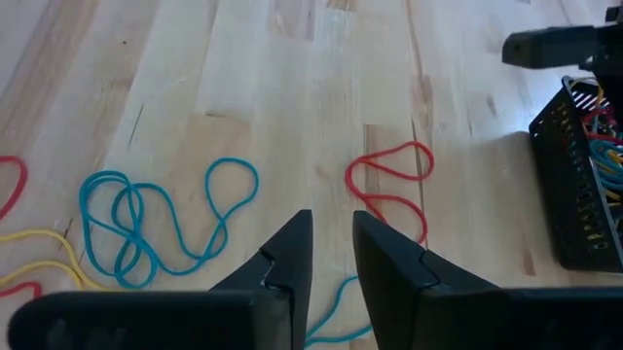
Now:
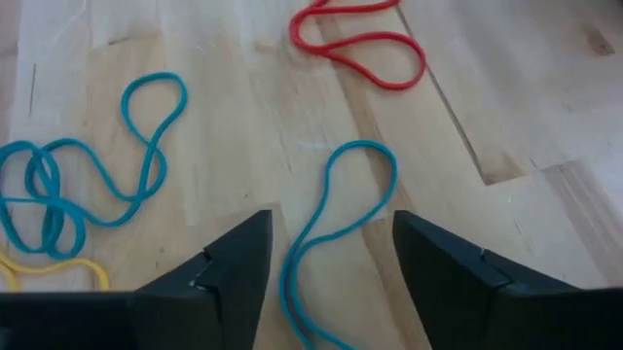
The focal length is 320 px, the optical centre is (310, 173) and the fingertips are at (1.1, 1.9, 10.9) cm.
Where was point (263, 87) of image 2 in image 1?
[314, 205]
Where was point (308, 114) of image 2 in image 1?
[339, 240]
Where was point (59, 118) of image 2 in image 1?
[152, 162]
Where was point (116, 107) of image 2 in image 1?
[200, 173]
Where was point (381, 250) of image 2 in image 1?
out of view
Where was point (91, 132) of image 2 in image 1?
[174, 185]
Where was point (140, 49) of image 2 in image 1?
[231, 130]
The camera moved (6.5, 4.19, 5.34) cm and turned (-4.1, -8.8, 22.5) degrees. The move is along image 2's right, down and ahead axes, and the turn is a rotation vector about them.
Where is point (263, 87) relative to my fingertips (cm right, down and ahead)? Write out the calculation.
Same point in image 1: (314, 205)
Lens distortion: small
With the camera's turn undone = (314, 205) rotated by (4.1, 8.8, -22.5) degrees = (370, 169)
Parallax in x = 370 - 263 = 107 px
Pixels from centre = 370 - 310 = 60 px
Depth = (focal length * move right - pixels from centre * move ahead) / parallax = (320 * 6.5 - 60 * 5.34) / 107 = (2080 - 320.4) / 107 = 1759.6 / 107 = 16.4 cm
Right of the camera = (x - centre x) * depth / focal length = (263 - 310) * 16.4 / 320 = -2.4 cm
Down from the camera = (y - centre y) * depth / focal length = (87 - 173) * 16.4 / 320 = -4.4 cm
From the fingertips = (right, down, depth) - fingertips = (-2.4, -4.4, 16.4) - (1.1, 1.9, 10.9) = (-3.5, -6.3, 5.5) cm
Between the fingers? no
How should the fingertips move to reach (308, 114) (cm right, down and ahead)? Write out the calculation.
Same point in image 1: (339, 240)
Lens distortion: small
With the camera's turn undone = (339, 240) rotated by (4.1, 8.8, -22.5) degrees = (408, 193)
Parallax in x = 408 - 308 = 100 px
Pixels from centre = 408 - 310 = 98 px
Depth = (focal length * move right - pixels from centre * move ahead) / parallax = (320 * 6.5 - 98 * 5.34) / 100 = (2080 - 523.32) / 100 = 1556.68 / 100 = 15.6 cm
Right of the camera = (x - centre x) * depth / focal length = (308 - 310) * 15.6 / 320 = -0.1 cm
Down from the camera = (y - centre y) * depth / focal length = (114 - 173) * 15.6 / 320 = -2.9 cm
From the fingertips = (right, down, depth) - fingertips = (-0.1, -2.9, 15.6) - (1.1, 1.9, 10.9) = (-1.2, -4.8, 4.7) cm
Between the fingers? no
